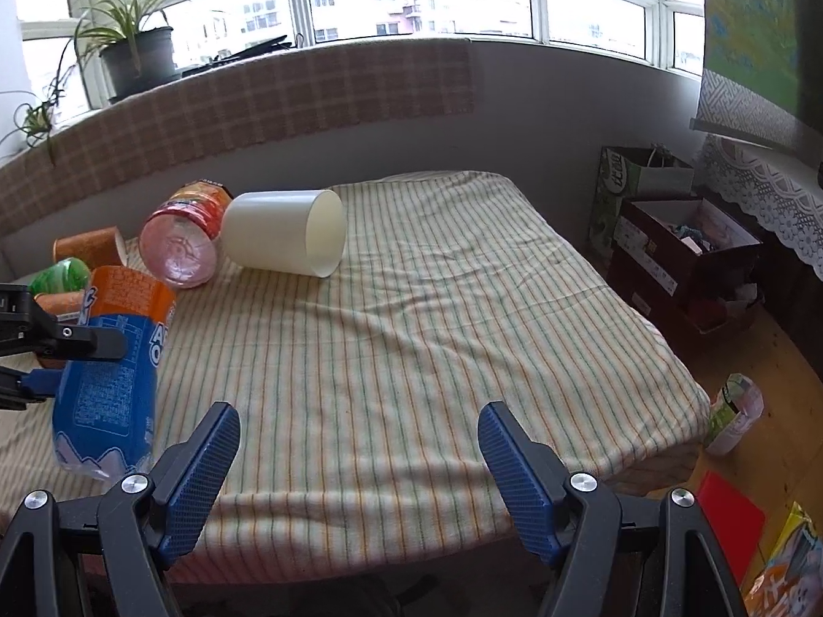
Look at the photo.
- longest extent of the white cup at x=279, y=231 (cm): 11.1
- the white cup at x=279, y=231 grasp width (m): 0.067
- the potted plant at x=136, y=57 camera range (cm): 45.1
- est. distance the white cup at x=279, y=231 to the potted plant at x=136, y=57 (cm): 50.3
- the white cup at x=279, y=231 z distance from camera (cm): 29.1
